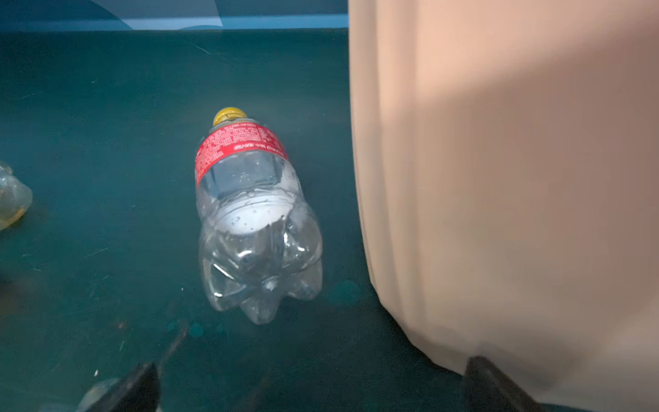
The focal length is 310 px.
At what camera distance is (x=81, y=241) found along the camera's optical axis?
0.20 metres

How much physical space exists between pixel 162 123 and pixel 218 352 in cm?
20.3

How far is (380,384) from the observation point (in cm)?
16.0

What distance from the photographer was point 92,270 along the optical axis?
0.606 feet

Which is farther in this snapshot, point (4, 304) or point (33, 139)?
point (33, 139)

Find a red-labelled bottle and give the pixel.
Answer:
(253, 213)

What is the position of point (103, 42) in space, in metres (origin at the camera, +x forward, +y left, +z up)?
(0.352, 0.279, 0.188)

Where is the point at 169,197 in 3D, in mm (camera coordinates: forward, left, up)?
(221, 120, 6)

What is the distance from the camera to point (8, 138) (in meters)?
0.25

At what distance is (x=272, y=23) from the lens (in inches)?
14.67

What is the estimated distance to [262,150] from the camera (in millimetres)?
168

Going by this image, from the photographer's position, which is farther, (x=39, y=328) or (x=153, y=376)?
(x=39, y=328)

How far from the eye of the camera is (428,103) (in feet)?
0.23

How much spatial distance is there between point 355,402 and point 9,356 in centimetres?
18.5

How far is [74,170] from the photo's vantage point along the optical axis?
0.23 m

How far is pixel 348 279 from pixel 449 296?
81 mm

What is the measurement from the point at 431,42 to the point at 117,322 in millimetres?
198

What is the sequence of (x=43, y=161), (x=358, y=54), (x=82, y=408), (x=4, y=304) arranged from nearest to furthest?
(x=358, y=54)
(x=82, y=408)
(x=4, y=304)
(x=43, y=161)

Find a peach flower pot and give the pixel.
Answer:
(550, 161)
